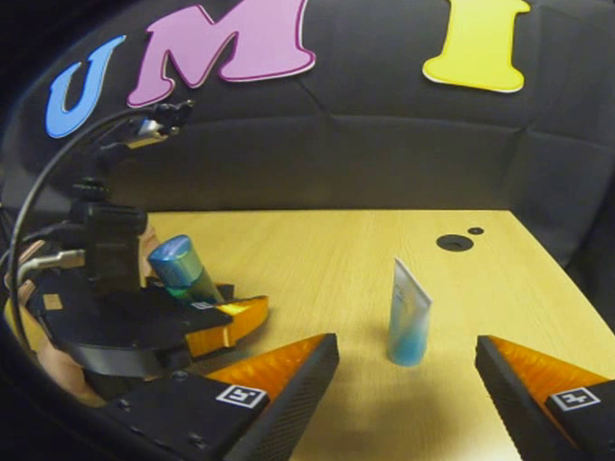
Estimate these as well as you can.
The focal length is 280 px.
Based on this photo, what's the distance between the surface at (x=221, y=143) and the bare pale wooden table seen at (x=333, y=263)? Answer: around 33.6 centimetres
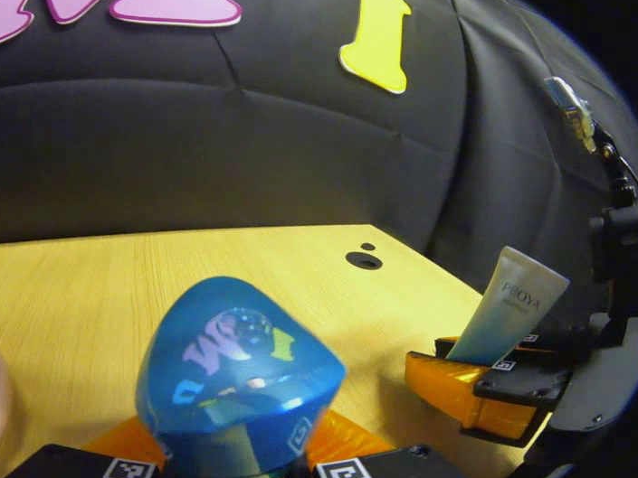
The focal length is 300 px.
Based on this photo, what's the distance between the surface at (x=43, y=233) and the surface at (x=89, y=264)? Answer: around 10.8 centimetres
